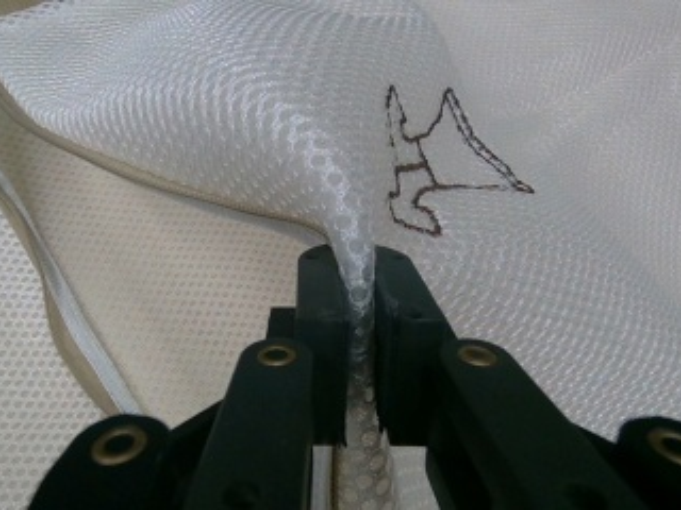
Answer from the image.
please estimate depth for the point at 30,228
Use centimetres. Tell me briefly.
Answer: Around 18.9 cm.
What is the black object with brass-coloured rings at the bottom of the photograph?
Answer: It is a gripper with two jaws.
depth of point 428,173 relative to point 115,96, how much more
Use centimetres. Tell me briefly.
Answer: 5.5 cm.
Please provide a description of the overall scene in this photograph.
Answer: A black two-fingered gripper is pinching a fold of pale material at the centre of the view. The material spreads across the background, with tan and white strips running along some of its edges. A dark stitched outline is visible to the upper right of the gripper.
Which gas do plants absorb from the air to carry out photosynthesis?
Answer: Carbon dioxide.
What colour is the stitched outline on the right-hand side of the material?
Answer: The stitched outline is dark brown.
